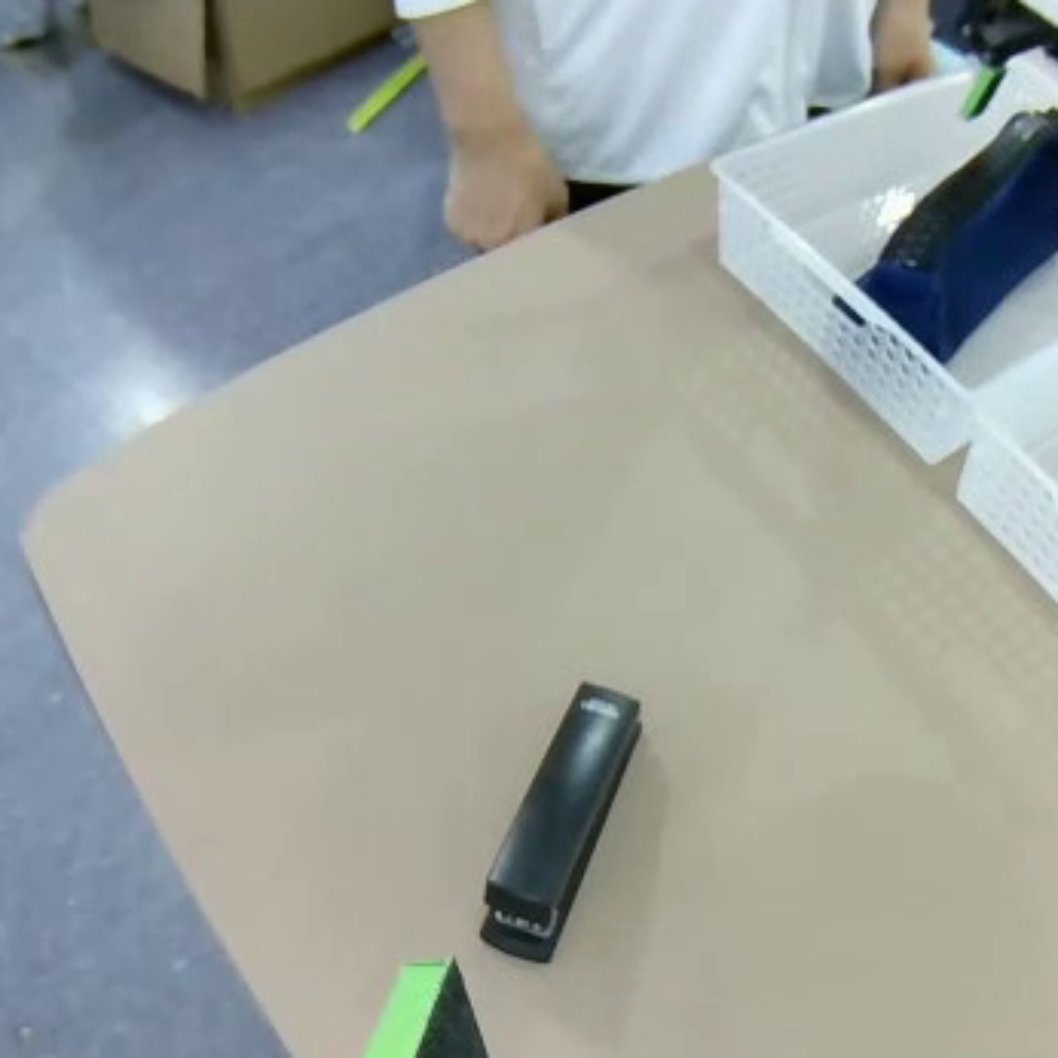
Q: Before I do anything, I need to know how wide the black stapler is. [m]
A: about 0.032 m
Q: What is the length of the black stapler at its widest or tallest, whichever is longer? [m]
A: about 0.119 m
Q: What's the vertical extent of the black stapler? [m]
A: about 0.054 m
